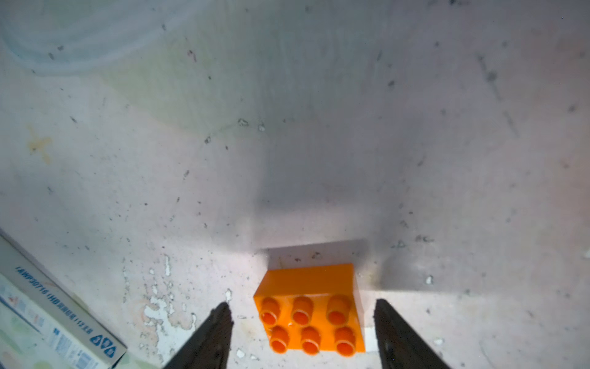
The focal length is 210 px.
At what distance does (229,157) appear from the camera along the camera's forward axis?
10.4 centimetres

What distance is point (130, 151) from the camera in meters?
0.119

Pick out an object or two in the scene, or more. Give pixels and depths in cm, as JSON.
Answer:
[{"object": "orange brick", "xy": [310, 319], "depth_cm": 8.6}]

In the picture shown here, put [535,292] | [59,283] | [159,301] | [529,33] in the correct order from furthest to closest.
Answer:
[59,283]
[159,301]
[535,292]
[529,33]

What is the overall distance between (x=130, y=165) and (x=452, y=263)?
175 millimetres

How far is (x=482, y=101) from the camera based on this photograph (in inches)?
2.84

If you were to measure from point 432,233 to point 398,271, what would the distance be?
23 millimetres

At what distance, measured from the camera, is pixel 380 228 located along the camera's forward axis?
95mm

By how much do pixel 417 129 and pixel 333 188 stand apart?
0.129 feet

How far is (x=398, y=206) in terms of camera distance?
0.090 metres

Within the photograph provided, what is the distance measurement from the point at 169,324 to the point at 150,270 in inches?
1.81

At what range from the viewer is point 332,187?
9.5 centimetres

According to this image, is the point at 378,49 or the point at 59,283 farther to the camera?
the point at 59,283

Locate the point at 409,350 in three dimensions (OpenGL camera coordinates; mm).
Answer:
(35, -47, -65)

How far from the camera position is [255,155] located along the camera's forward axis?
10.0 centimetres

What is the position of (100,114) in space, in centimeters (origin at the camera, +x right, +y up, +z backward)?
(-11.1, 4.0, -11.7)

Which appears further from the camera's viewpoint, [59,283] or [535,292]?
[59,283]

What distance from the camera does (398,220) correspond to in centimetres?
9.2
